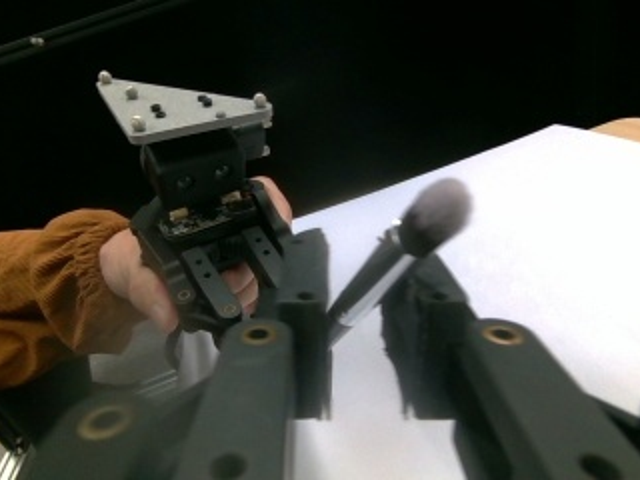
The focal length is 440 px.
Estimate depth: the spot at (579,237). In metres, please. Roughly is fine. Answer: Its depth is about 0.35 m.
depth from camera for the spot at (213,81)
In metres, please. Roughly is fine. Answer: 0.81 m.
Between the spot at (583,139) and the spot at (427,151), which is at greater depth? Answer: The spot at (427,151) is the more distant one.
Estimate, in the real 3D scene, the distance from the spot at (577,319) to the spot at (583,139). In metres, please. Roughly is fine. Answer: Around 0.31 m, point to point.
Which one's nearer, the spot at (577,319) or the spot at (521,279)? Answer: That's the spot at (577,319).
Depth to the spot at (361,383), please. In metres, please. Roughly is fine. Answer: Roughly 0.29 m.
